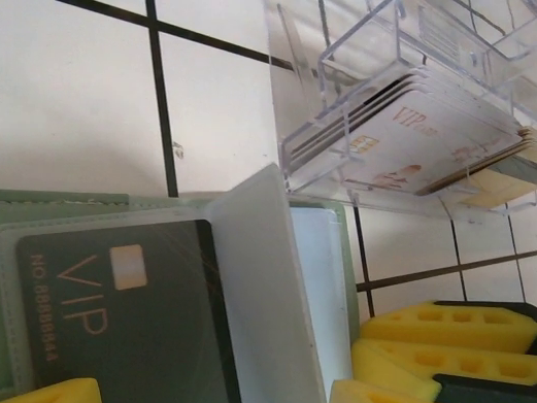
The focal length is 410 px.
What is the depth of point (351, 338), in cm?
16.5
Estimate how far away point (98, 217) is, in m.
0.107
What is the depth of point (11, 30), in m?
0.109
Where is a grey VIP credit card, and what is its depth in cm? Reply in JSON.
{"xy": [125, 306], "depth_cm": 10.4}
